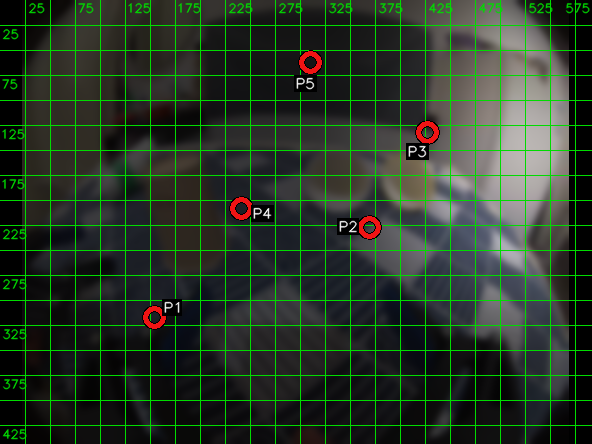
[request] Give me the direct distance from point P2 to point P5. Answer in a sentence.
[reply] Point P2 and point P5 are 36.8 inches apart.
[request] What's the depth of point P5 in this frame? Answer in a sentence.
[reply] Point P5 lies at roughly 29.9 inches from the camera.
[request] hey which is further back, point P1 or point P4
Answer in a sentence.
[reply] As for point P1 and point P4, the farther away is point P4.
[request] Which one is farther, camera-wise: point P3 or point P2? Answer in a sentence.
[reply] Of point P3 and point P2, the one with the larger depth is point P3.
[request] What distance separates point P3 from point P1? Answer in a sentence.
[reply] Going straight from point P3 to point P1 covers 47.6 inches.
